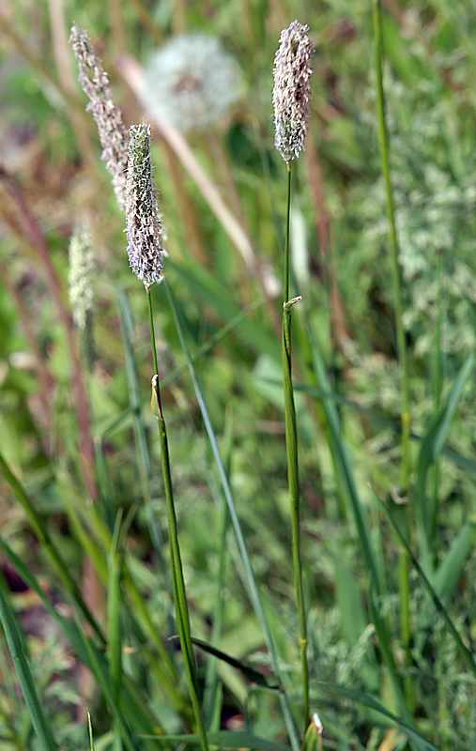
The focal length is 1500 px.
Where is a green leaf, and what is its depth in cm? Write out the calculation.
Location: (341, 455)
Edges: (307, 326), (378, 592)
Span in pixels = sqrt((378 - 307)**2 + (592 - 326)**2) = 275 px
True span ~ 9.4 cm
Distance = focal length * true span / span in pixels = 1500 * 9.4 / 275 = 51.3 cm
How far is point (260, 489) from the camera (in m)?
0.688
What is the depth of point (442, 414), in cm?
50.6
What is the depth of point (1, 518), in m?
0.756
